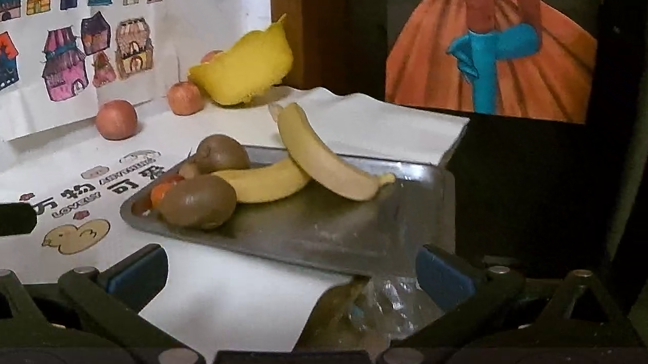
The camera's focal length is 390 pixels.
(1) How far do you reckon the steel tray seen at (339,228) is from the yellow bowl seen at (242,69), in meters? Leave out the unit.
Solution: 0.385
(2) Please tell me the depth of the yellow bowl as seen from the camera. In meters, please. Leave out the unit.
Solution: 0.631
(3) Looking at this photo, what's the depth of the steel tray, in meters? Leave out the unit.
Solution: 0.331
